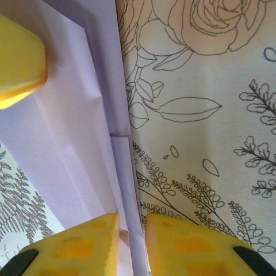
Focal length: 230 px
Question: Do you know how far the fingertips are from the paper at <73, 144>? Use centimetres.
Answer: 4.3cm

